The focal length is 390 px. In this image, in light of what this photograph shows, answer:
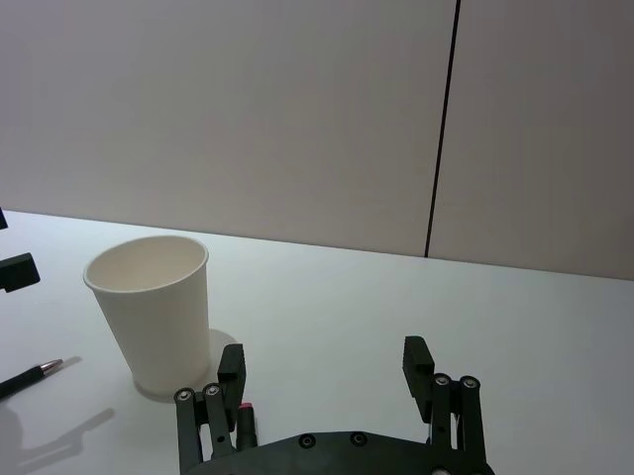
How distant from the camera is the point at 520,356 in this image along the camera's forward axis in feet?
1.209

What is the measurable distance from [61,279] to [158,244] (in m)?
0.237

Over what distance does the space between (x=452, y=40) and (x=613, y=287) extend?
1.126ft

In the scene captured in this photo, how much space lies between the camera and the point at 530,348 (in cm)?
37.7

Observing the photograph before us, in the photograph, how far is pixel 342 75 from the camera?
17.53 inches

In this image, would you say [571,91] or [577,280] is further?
[577,280]

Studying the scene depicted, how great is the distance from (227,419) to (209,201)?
469mm

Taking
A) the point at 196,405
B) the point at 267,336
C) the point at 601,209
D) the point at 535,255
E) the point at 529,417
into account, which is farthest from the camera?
the point at 535,255

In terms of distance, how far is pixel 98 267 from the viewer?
0.968 ft

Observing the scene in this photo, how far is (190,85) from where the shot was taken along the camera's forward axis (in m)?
0.496

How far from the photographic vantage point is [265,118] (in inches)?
19.33

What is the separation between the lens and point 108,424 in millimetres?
298

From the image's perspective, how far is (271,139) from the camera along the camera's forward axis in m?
0.502

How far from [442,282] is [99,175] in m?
0.520

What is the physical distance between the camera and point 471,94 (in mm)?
419

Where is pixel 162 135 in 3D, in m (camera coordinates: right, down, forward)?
(-0.210, -0.142, 0.537)

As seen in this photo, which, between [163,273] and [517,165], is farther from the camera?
[517,165]

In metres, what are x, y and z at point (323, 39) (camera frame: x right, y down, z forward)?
(0.009, -0.222, 0.432)

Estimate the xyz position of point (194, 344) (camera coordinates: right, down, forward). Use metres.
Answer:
(-0.096, 0.085, 0.309)

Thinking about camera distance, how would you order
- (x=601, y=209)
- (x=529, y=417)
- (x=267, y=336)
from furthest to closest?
(x=601, y=209), (x=267, y=336), (x=529, y=417)

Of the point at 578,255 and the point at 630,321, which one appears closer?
the point at 630,321

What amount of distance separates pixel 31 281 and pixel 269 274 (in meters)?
0.283

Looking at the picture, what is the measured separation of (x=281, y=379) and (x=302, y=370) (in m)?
0.021
